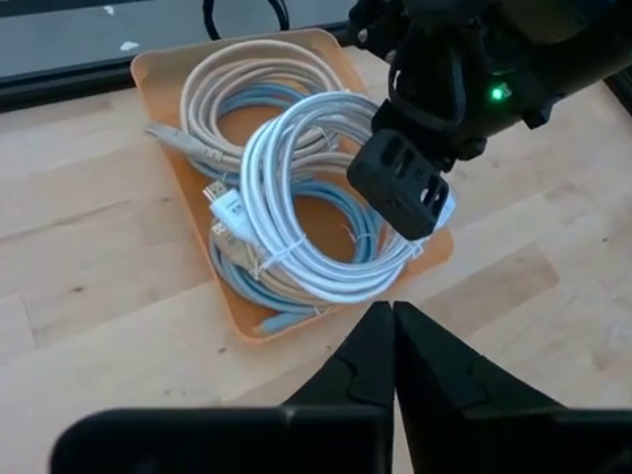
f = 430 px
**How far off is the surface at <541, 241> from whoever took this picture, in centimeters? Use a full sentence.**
Looking through the camera, the surface at <541, 241> is about 44.3cm away.

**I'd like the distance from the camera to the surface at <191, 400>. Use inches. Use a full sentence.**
From where the picture was taken, the surface at <191, 400> is about 12.8in away.

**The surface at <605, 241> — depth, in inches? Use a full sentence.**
The surface at <605, 241> is at a depth of 18.2in.

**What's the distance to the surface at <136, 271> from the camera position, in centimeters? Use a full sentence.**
The range from the camera to the surface at <136, 271> is 35.4cm.

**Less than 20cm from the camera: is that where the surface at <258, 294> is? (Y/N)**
N

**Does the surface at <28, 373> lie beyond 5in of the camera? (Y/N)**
Y

